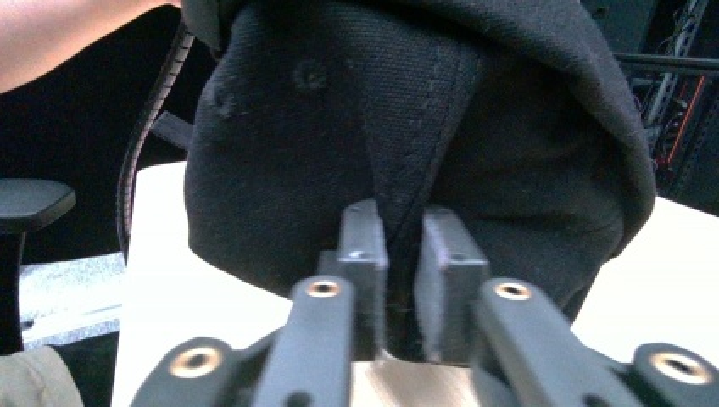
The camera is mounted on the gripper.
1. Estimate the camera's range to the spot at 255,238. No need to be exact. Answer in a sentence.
The estimated depth of the spot at 255,238 from the camera is 11cm.
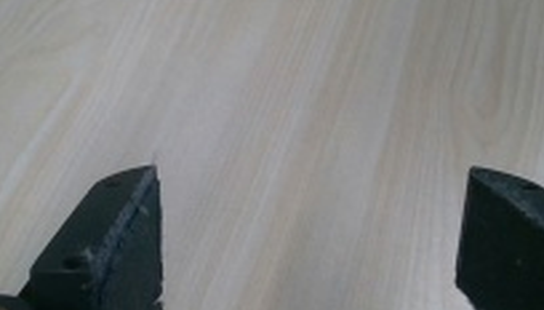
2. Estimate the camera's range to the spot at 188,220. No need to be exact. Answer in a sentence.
The estimated depth of the spot at 188,220 from the camera is 20cm.
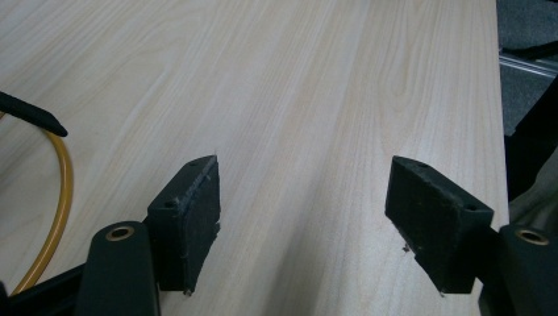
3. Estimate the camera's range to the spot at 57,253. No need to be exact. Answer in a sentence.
The estimated depth of the spot at 57,253 from the camera is 14cm.
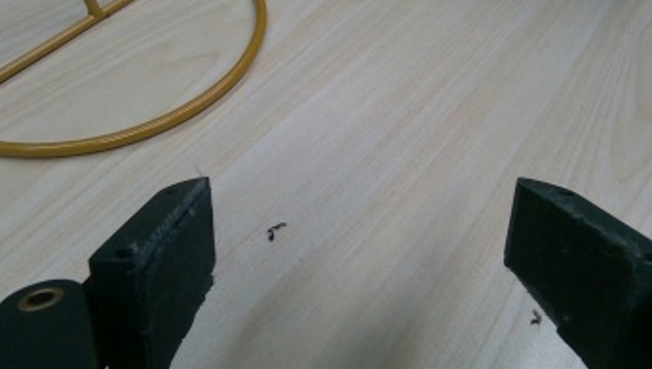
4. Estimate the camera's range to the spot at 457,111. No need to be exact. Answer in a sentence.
The estimated depth of the spot at 457,111 from the camera is 18cm.
